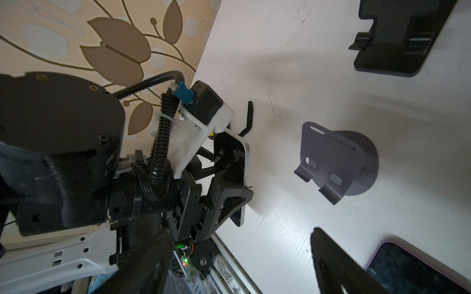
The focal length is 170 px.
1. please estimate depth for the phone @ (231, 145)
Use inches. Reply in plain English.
From where the picture was taken, the phone @ (231, 145) is about 8.4 inches away.
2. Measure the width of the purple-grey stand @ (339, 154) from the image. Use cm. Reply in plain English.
The width across the purple-grey stand @ (339, 154) works out to 9.7 centimetres.
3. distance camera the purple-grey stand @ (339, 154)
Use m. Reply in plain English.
The purple-grey stand @ (339, 154) has a depth from the camera of 0.150 metres.
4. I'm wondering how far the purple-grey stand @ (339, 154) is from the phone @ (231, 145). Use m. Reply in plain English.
Measured in 3D, the distance from the phone @ (231, 145) to the purple-grey stand @ (339, 154) is 0.119 metres.
